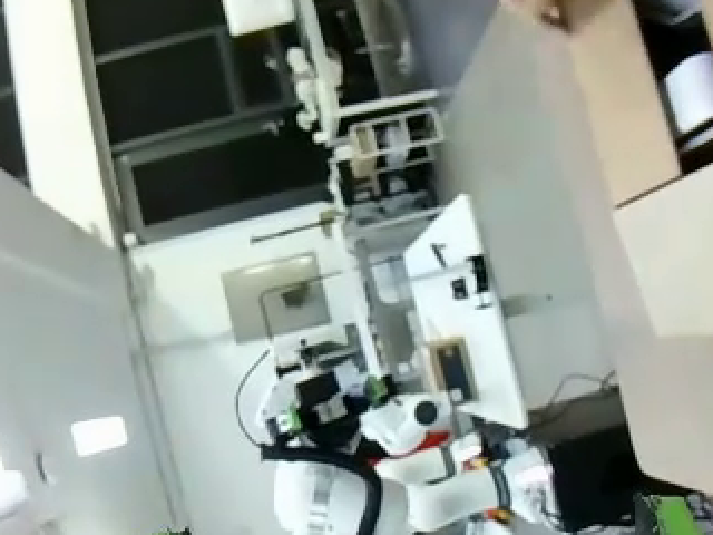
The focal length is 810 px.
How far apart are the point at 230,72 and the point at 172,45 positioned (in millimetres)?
452

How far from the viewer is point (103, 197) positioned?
4993 mm

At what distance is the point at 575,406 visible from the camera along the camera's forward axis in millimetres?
2204

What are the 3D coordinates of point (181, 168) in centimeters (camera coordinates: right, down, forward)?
(-118.7, -68.4, 542.7)

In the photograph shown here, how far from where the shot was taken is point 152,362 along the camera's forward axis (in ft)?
17.27

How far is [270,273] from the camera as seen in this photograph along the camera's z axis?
541.4 centimetres

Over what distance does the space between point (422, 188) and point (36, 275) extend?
7.896 feet

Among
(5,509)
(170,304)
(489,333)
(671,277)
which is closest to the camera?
(671,277)

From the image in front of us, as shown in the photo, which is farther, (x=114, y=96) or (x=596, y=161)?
(x=114, y=96)

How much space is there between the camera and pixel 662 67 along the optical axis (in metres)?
0.60

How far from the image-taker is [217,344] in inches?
209.54

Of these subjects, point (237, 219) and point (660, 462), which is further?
point (237, 219)

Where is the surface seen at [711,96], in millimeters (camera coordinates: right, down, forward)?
(249, -125, 530)

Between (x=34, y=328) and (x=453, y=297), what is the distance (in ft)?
7.06

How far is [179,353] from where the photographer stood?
5294 mm

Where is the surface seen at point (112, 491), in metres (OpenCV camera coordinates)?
(-1.222, 1.094, 3.809)

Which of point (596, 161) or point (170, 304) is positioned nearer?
point (596, 161)

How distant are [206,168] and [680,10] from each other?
5059 millimetres

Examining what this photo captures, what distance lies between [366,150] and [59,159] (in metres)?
1.96

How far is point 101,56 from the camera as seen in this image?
5.33 meters

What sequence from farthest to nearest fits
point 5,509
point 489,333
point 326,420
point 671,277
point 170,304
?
point 170,304 → point 5,509 → point 489,333 → point 326,420 → point 671,277

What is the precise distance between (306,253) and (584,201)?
4.44 m

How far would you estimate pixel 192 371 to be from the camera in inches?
207.90
